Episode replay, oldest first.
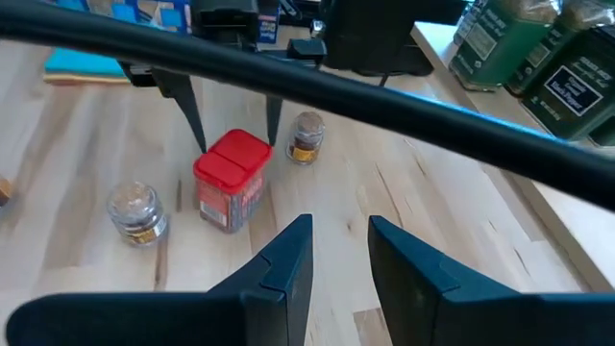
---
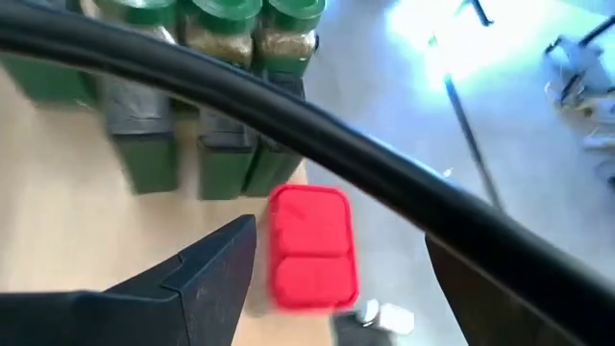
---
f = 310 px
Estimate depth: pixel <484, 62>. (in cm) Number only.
229.0

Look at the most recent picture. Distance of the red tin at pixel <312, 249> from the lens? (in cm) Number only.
15.0

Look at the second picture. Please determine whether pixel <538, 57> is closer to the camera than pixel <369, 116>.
no

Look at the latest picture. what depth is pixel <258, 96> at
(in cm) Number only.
5.0

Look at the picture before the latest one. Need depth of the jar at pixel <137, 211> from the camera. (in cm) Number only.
25.8

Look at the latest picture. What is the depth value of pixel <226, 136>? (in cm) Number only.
16.6

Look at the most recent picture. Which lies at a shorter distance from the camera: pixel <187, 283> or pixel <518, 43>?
pixel <187, 283>

